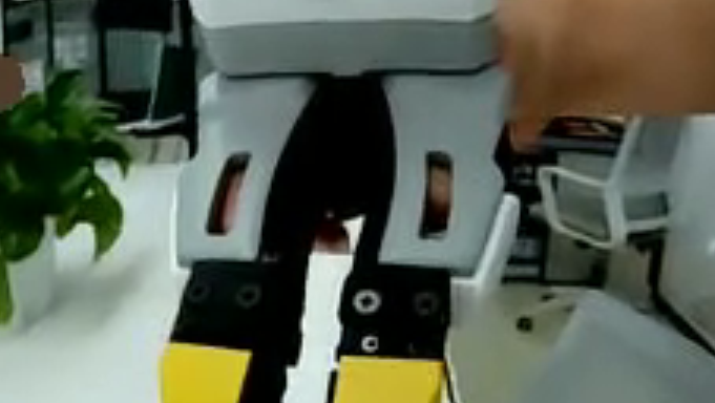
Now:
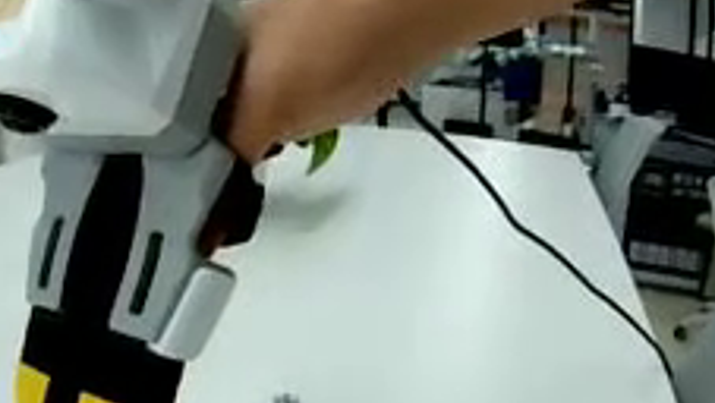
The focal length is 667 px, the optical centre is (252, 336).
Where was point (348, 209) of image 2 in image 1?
[141, 291]
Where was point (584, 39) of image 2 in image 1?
hidden
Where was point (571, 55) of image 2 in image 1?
hidden
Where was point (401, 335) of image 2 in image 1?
out of view
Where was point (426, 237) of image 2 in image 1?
hidden
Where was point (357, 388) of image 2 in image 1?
out of view
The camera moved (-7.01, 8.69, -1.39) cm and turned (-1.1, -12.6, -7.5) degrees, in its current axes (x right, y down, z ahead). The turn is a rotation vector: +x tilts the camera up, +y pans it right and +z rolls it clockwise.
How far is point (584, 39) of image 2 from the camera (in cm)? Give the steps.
In image 1: hidden, so can't triangulate
Estimated depth ≈ 510.0 cm
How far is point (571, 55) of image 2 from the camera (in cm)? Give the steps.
In image 1: hidden, so can't triangulate
Estimated depth ≈ 443.9 cm
